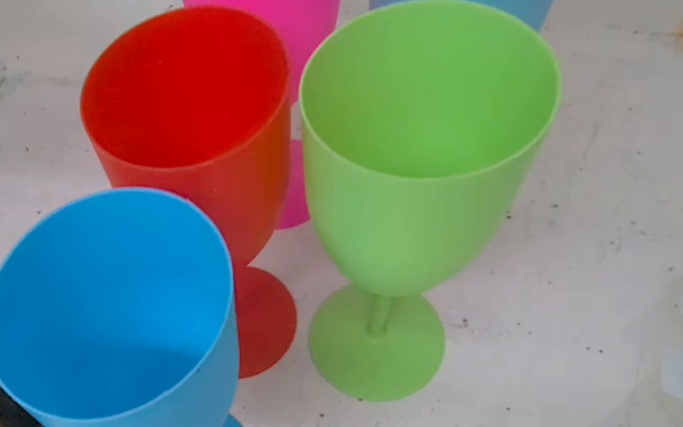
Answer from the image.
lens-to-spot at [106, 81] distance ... 0.248 meters.
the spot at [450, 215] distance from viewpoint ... 0.223 meters.
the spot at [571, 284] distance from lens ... 0.386 meters.
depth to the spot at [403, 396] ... 0.338 meters.
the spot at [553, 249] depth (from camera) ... 0.401 meters.
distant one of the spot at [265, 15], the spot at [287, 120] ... The spot at [265, 15].
